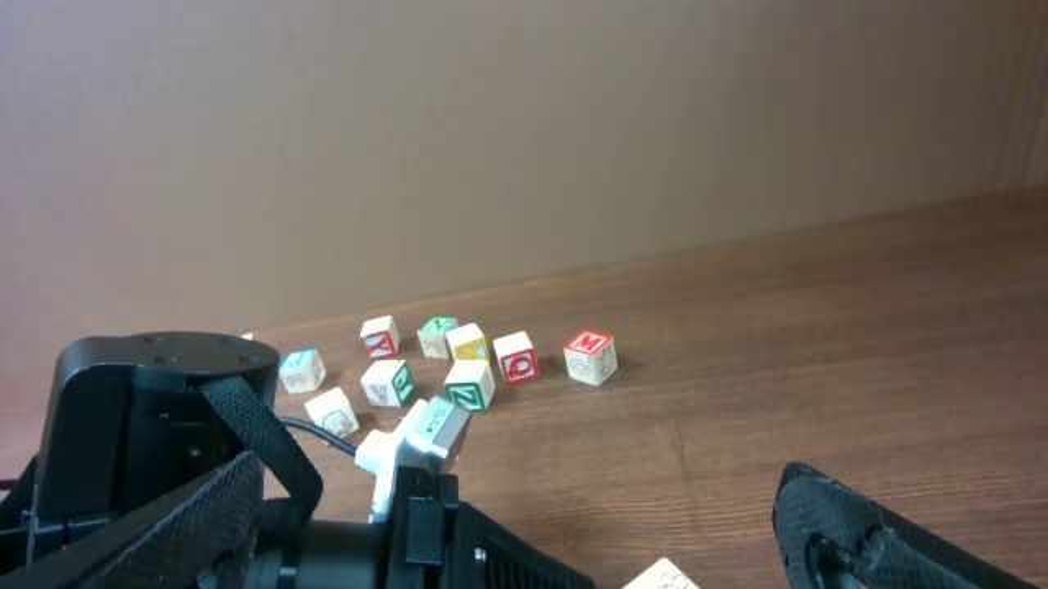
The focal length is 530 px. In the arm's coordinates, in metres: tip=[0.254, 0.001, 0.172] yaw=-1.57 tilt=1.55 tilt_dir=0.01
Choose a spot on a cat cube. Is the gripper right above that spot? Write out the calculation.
Cat cube: at (591, 360)
Spot straight below the gripper: below the picture
Gap right in the picture: about 0.021 m
Gap up in the picture: about 0.285 m
Picture right, in the arm's axes = (cos(yaw), sin(yaw)) = (cos(-1.57), sin(-1.57)) = (0.001, -1.000)
Picture up, in the arm's axes = (-sin(yaw), cos(yaw)) = (1.000, 0.001)
Move = gap right * picture right + gap up * picture up = 0.021 * (0.001, -1.000) + 0.285 * (1.000, 0.001) = (0.285, -0.021) m
Target = tip + move = (0.254, 0.001) + (0.285, -0.021) = (0.539, -0.020) m
Distance to move = sqrt(0.285^2 + (-0.021)^2) = 0.286 m
Lined up (within 0.02 m)? 0.286 >= 0.02, so no
